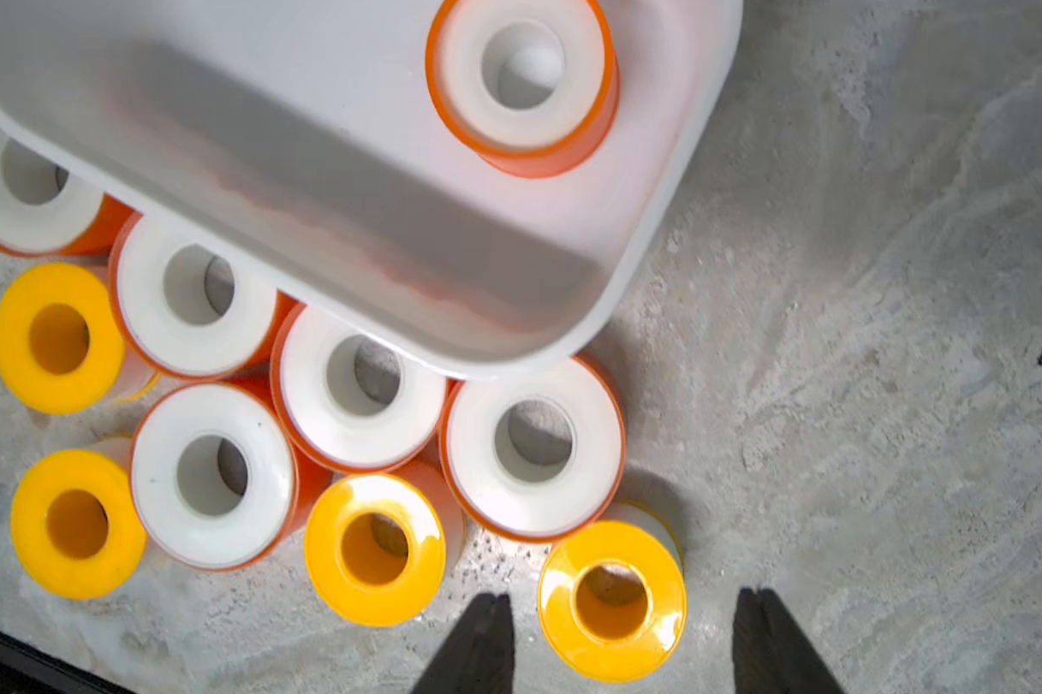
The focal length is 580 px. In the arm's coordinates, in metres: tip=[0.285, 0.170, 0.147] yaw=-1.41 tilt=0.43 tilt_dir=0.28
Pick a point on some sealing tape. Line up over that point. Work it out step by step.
Sealing tape: at (65, 361)
Where the gripper would land: (630, 412)
Gap right in the picture ≈ -0.236 m
Gap up in the picture ≈ 0.018 m
Picture right, in the arm's axes = (cos(yaw), sin(yaw)) = (cos(-1.41), sin(-1.41)) = (0.160, -0.987)
Picture up, in the arm's axes = (-sin(yaw), cos(yaw)) = (0.987, 0.160)
Move = gap right × picture right + gap up × picture up = -0.236 × (0.160, -0.987) + 0.018 × (0.987, 0.160) = (-0.020, 0.236) m
Goal = tip + move = (0.285, 0.170) + (-0.020, 0.236) = (0.265, 0.406) m
Distance to move = √((-0.020)² + 0.236²) = 0.237 m
Lined up before the move (within 0.02 m)? 0.237 ≥ 0.02, so no
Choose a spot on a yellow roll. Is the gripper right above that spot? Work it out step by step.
Yellow roll: at (77, 529)
Where the gripper would land: (630, 412)
Gap right in the picture ≈ -0.233 m
Gap up in the picture ≈ -0.048 m
Picture right, in the arm's axes = (cos(yaw), sin(yaw)) = (cos(-1.41), sin(-1.41)) = (0.160, -0.987)
Picture up, in the arm's axes = (-sin(yaw), cos(yaw)) = (0.987, 0.160)
Move = gap right × picture right + gap up × picture up = -0.233 × (0.160, -0.987) + (-0.048) × (0.987, 0.160) = (-0.085, 0.222) m
Goal = tip + move = (0.285, 0.170) + (-0.085, 0.222) = (0.200, 0.392) m
Distance to move = √((-0.085)² + 0.222²) = 0.238 m
Lined up (within 0.02 m)? 0.238 ≥ 0.02, so no
